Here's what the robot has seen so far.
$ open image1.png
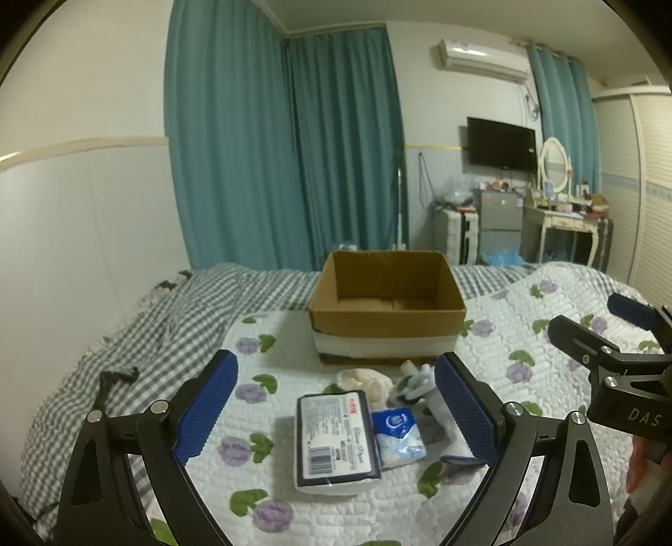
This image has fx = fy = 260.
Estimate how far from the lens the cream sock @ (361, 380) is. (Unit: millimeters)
329 mm

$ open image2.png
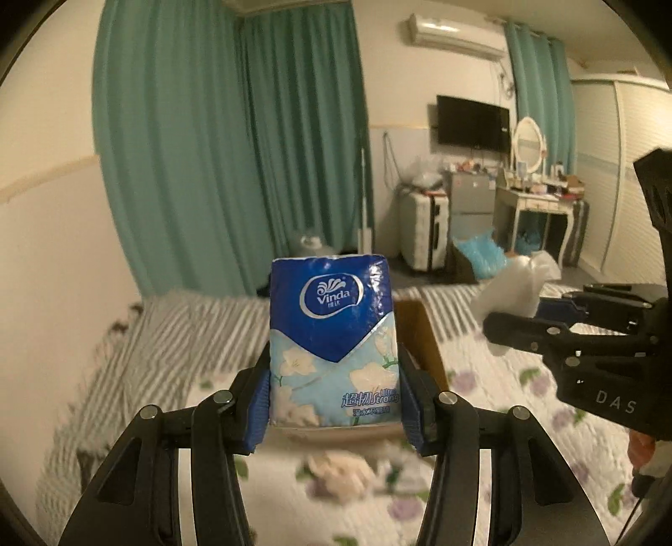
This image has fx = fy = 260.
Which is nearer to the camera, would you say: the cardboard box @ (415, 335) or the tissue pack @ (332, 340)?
the tissue pack

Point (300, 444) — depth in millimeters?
308 mm

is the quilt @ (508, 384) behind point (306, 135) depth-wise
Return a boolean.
false

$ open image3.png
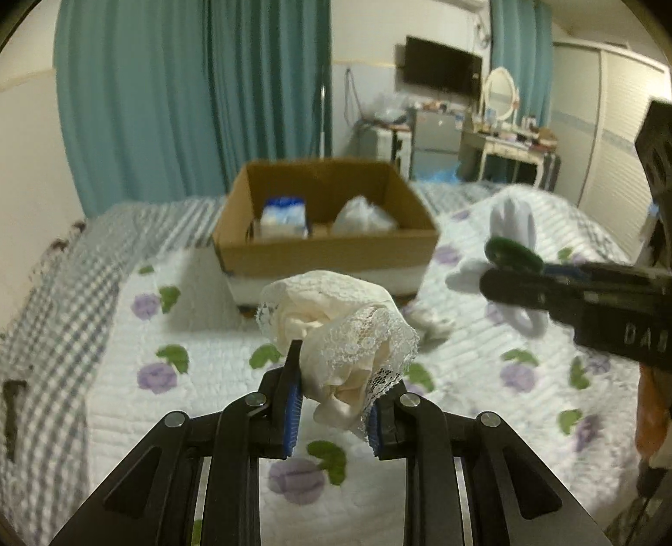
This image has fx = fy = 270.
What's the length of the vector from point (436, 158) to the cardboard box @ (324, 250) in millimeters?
1822 mm

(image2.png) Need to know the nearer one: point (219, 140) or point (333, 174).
point (219, 140)

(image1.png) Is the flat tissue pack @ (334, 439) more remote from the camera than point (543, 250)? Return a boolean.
false

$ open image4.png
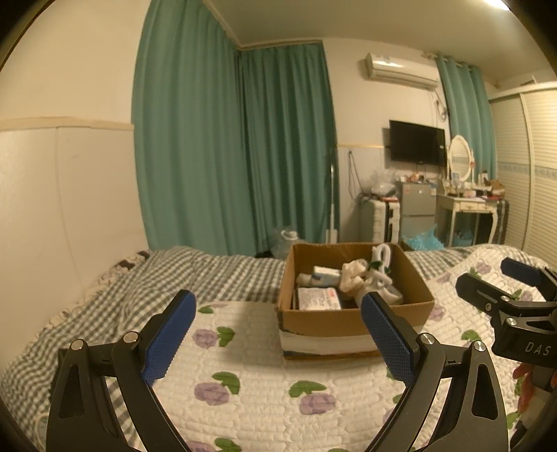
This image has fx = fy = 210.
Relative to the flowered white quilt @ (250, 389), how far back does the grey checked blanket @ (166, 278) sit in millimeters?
256 mm

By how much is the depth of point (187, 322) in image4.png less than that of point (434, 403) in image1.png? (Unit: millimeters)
174 mm

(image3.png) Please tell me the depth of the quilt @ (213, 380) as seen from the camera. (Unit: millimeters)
222 mm

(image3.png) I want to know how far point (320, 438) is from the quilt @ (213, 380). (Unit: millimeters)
114 mm

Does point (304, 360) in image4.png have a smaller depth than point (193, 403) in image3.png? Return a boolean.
false

